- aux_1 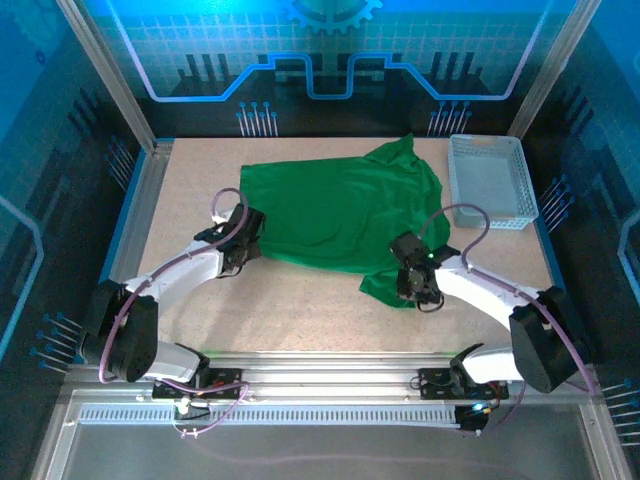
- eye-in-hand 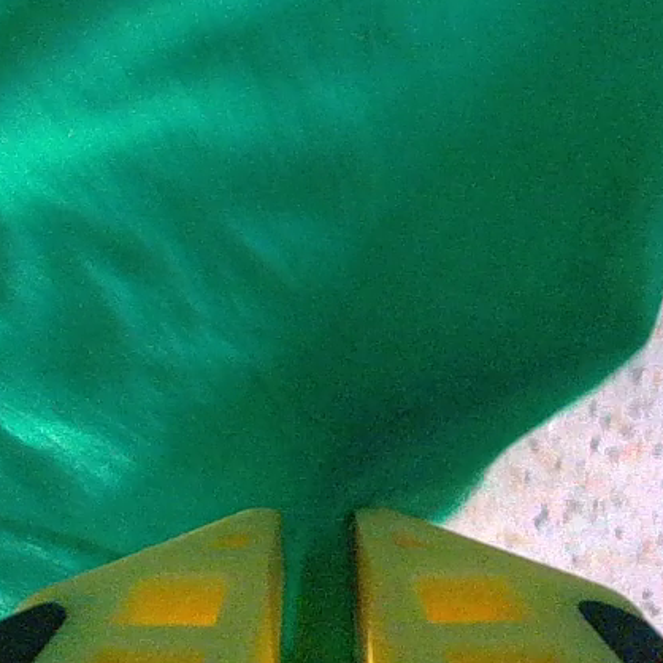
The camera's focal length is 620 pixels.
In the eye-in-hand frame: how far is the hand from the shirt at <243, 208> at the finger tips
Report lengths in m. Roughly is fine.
0.05m.
